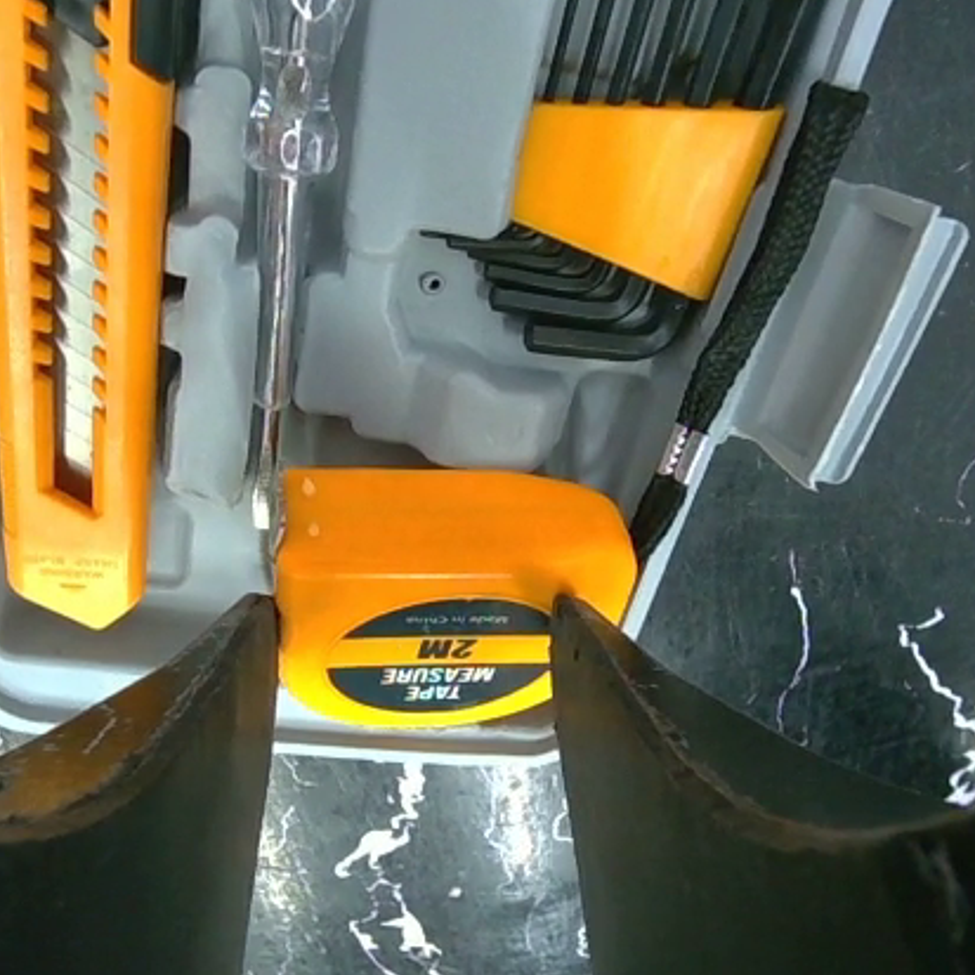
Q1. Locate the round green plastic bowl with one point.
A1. I can't answer that: there isn't a round green plastic bowl in the photo.

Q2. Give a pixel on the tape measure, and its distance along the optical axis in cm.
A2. x=456, y=600, 15 cm

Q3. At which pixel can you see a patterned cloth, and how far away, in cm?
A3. I can't spot any patterned cloth.

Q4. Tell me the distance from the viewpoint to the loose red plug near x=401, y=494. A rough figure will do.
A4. I'd need a view that shows the loose red plug, and this one doesn't.

